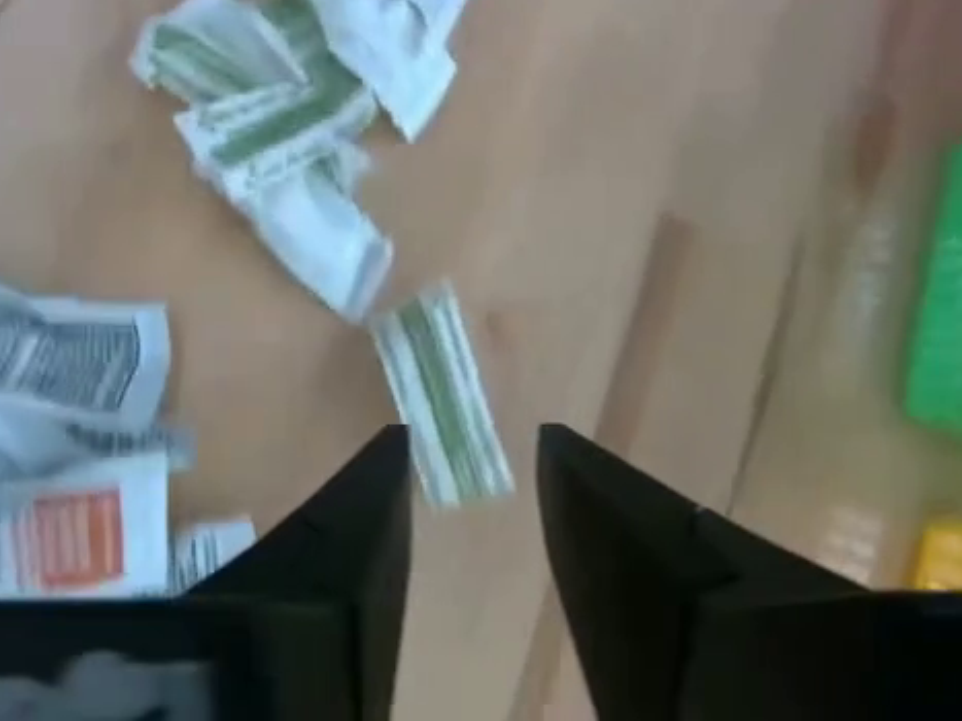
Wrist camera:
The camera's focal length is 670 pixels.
Question: Relative to the gripper, how far over to the left or right is the long white packet at (60, 536) (m)? Reply in plain English.
Answer: Around 0.082 m left.

Question: Where is the long white packet at (60, 536) vertically relative to where my hand is pointing, in the wrist camera image (m)? Reply in plain English.
Answer: Target offset 0.025 m down.

Question: Project the fingertip-to-long white packet at (60, 536) vector onto the approach axis: how long is it (m)? Reply in plain English.
Answer: Looks like 0.014 m.

